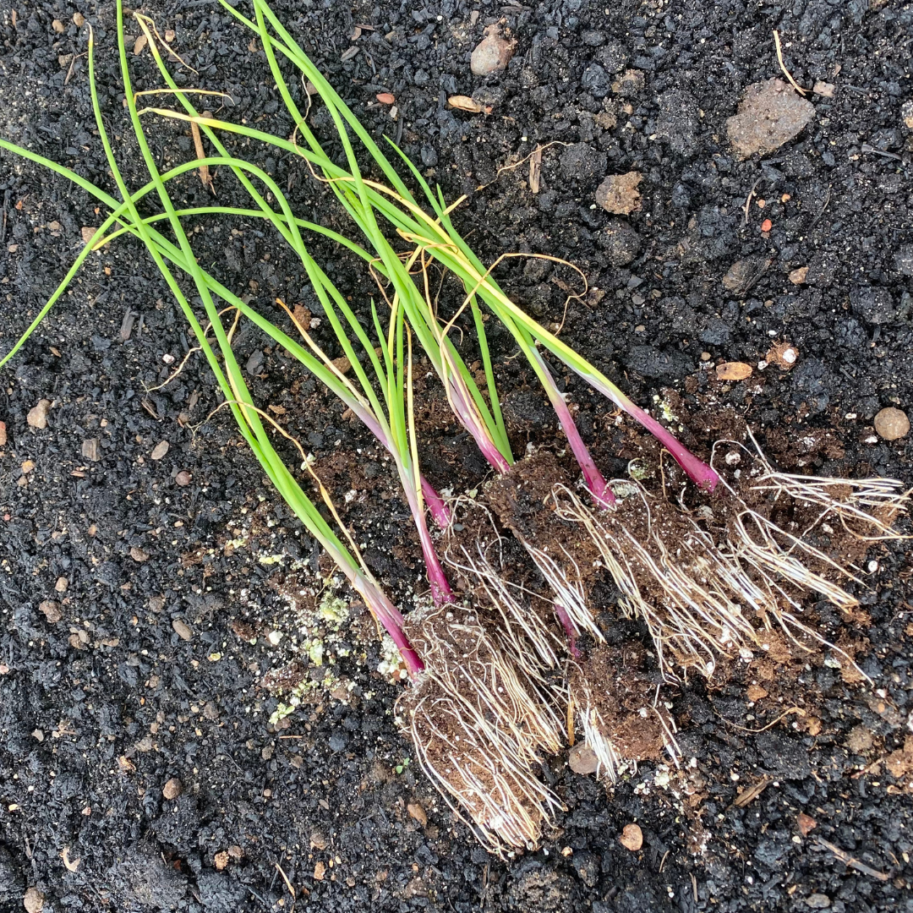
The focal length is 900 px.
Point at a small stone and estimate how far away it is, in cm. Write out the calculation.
Location: (768, 117)
Edge pixels: (731, 144), (800, 95)
Apparent span = sqrt((800 - 731)**2 + (144 - 95)**2) = 85 px
Physical span ~ 2.1 cm
Distance = focal length * physical span / apparent span = 900 * 2.1 / 85 = 22.2 cm
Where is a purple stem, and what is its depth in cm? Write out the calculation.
Location: (576, 440)
Edge pixels: (536, 352), (607, 505)
Apparent span = sqrt((607 - 536)**2 + (505 - 352)**2) = 169 px
Physical span ~ 4.1 cm
Distance = focal length * physical span / apparent span = 900 * 4.1 / 169 = 21.8 cm
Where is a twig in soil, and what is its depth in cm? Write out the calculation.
Location: (522, 161)
Edge pixels: (476, 191), (567, 143)
Apparent span = sqrt((567 - 476)**2 + (191 - 143)**2) = 103 px
Physical span ~ 2.7 cm
Distance = focal length * physical span / apparent span = 900 * 2.7 / 103 = 23.6 cm
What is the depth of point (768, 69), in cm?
22.4
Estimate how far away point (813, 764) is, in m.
0.219
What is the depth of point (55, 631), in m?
0.252
